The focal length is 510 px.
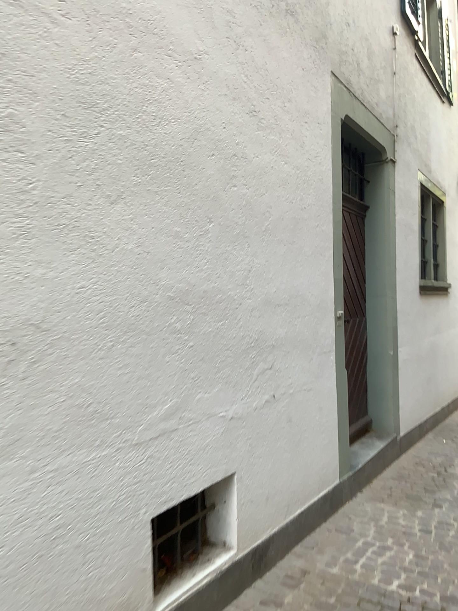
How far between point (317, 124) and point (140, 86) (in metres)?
1.82

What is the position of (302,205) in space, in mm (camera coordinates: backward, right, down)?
(-3270, 481, -599)

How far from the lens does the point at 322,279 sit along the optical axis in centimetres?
350

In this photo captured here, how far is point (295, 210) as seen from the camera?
3.18 metres

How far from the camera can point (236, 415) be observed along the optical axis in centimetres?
256

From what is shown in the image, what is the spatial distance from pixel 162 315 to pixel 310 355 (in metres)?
1.50

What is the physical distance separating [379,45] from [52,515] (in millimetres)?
4850

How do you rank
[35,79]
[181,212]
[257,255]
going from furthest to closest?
[257,255]
[181,212]
[35,79]

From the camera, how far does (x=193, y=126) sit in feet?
7.52

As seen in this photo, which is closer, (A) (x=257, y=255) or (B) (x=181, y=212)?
(B) (x=181, y=212)

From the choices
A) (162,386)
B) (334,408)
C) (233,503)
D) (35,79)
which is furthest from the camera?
(334,408)

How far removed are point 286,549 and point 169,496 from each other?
122cm

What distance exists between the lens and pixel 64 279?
1677 mm

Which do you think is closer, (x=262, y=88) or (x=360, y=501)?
(x=262, y=88)

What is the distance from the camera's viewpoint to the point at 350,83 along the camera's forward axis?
13.5ft

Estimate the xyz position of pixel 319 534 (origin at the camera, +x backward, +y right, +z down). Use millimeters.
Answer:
(-3191, 573, 1474)

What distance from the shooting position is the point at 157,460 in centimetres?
204

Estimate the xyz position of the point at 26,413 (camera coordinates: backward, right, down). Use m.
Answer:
(-1.53, -0.61, 0.34)

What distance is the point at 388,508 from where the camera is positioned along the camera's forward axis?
366 cm

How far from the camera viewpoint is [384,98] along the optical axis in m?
4.80

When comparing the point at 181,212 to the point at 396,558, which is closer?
the point at 181,212

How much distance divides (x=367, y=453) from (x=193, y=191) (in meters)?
3.03

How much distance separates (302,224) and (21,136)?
6.71ft
